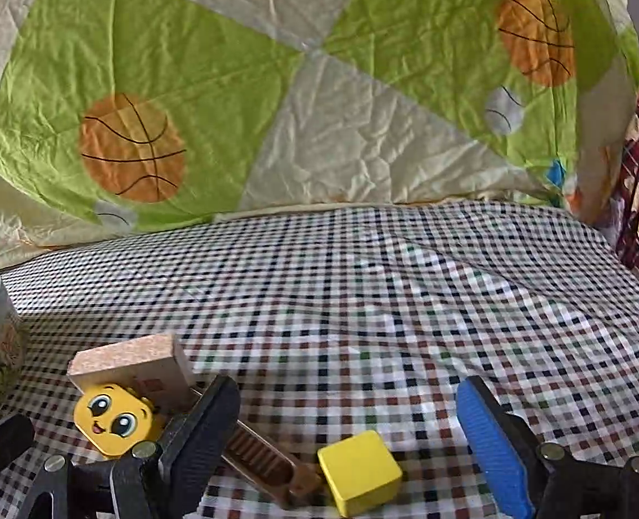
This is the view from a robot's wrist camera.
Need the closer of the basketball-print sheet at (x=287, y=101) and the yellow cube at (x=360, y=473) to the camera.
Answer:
The yellow cube.
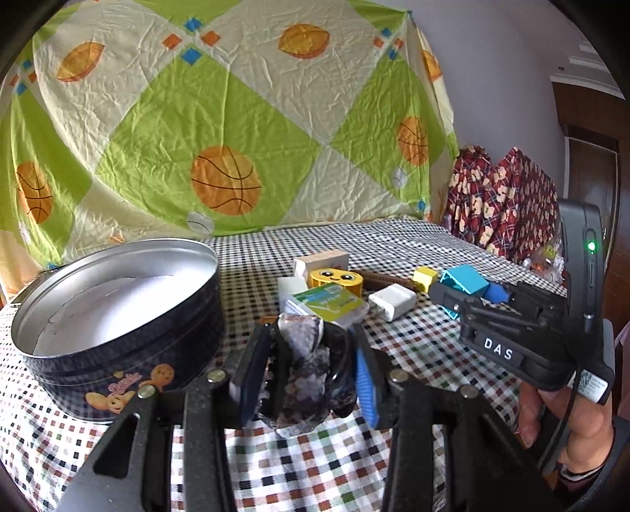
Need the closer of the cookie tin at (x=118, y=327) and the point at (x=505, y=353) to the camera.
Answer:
The point at (x=505, y=353).
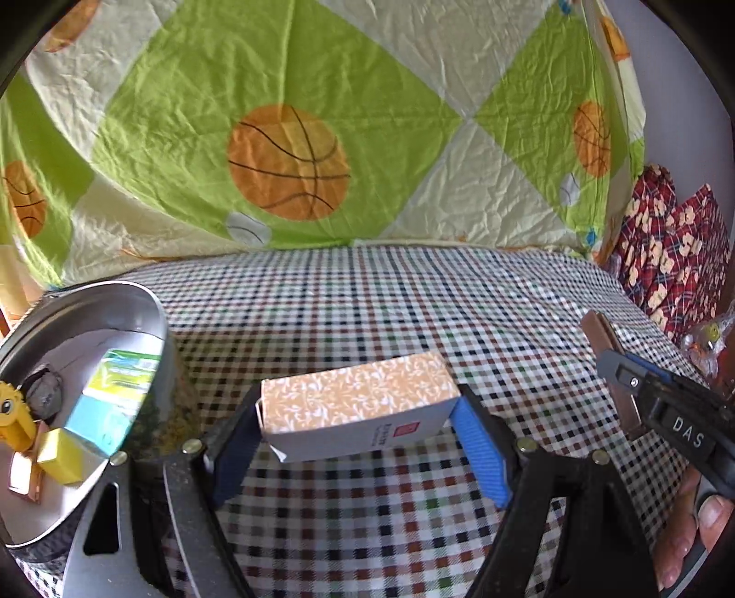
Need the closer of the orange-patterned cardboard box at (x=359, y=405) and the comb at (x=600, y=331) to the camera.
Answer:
The orange-patterned cardboard box.
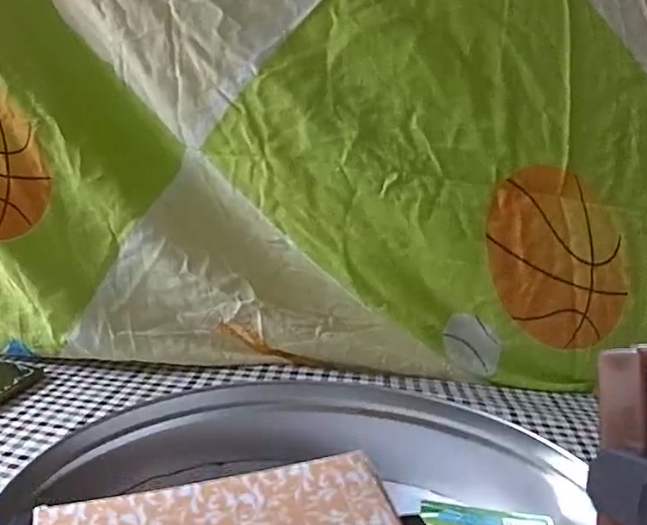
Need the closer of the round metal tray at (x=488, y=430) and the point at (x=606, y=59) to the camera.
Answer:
The round metal tray at (x=488, y=430).
